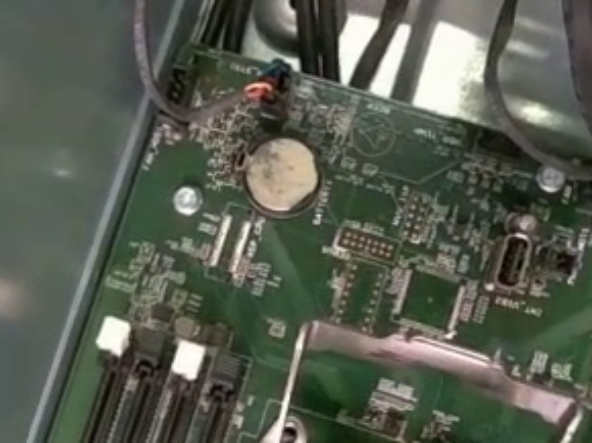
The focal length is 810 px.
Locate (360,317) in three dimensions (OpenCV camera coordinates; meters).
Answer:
(0.018, 0.026, 0.221)

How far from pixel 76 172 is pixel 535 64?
13.6 centimetres

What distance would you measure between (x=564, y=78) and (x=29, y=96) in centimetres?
15.4

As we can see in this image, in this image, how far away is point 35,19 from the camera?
0.154 m

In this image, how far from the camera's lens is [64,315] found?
217 mm

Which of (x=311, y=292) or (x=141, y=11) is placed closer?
(x=141, y=11)

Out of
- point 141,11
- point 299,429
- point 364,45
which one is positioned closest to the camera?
point 141,11

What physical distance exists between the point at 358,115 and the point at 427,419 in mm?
86

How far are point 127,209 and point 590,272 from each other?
0.129 meters

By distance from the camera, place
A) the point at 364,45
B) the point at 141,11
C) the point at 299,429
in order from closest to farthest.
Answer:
the point at 141,11 < the point at 299,429 < the point at 364,45

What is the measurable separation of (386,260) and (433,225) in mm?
16

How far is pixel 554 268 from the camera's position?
0.702 feet

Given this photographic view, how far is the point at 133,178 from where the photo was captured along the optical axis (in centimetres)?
23.2

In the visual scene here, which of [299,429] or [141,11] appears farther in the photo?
[299,429]

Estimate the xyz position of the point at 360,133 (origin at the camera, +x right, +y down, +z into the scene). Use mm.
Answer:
(18, -25, 227)

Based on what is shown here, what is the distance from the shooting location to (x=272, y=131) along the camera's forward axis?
228mm

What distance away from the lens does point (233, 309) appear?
22.4cm

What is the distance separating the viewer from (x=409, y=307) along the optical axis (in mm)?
220

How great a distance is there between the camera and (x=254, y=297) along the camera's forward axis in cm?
22.3

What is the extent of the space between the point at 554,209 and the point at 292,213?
0.072m

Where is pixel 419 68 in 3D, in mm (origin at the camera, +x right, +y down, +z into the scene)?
(37, -46, 242)

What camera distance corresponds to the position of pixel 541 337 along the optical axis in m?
0.217
